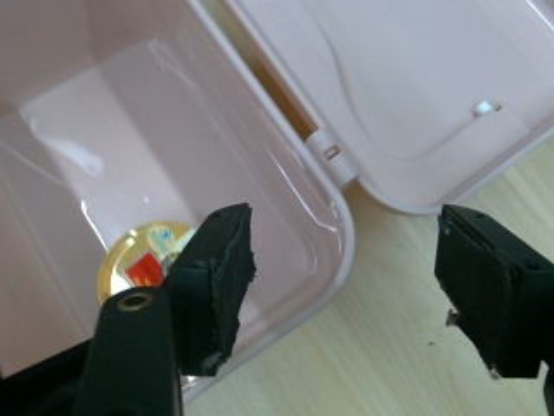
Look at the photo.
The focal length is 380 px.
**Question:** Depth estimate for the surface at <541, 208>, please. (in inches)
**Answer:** 9.5 in.

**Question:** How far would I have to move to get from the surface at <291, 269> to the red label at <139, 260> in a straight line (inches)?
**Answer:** 3.5 in.

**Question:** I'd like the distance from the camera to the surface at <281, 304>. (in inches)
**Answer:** 9.2 in.

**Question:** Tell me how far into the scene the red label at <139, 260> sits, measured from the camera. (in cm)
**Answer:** 22.1 cm.

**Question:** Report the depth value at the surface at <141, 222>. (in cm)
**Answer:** 25.0 cm.

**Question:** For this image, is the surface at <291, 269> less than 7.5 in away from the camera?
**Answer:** No.

